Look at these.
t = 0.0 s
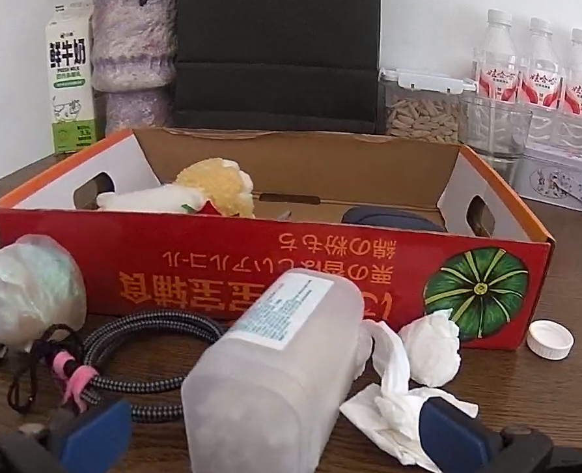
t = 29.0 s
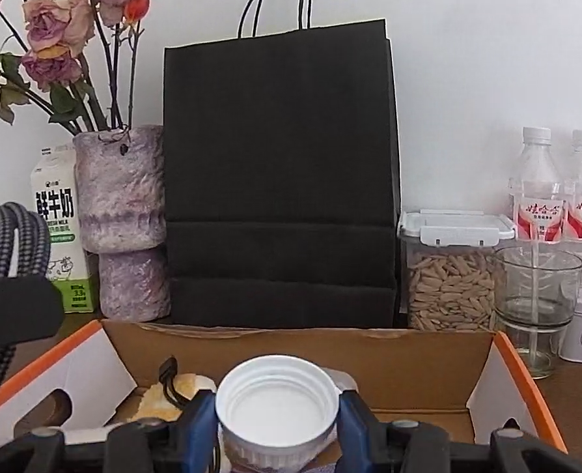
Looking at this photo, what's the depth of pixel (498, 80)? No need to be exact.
509 mm

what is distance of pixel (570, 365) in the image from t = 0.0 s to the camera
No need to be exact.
249 mm

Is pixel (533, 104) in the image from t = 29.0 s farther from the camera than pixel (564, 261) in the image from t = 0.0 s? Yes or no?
Yes

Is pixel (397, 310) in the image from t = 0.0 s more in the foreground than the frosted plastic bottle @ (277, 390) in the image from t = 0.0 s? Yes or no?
No

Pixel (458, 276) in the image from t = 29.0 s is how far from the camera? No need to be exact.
457 mm

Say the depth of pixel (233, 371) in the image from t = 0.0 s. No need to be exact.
146 mm

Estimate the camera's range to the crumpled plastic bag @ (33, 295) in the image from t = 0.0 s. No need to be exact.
221 mm

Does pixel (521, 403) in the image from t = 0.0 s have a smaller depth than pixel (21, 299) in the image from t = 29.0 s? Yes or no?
No

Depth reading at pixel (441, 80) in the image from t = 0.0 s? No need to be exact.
531 mm

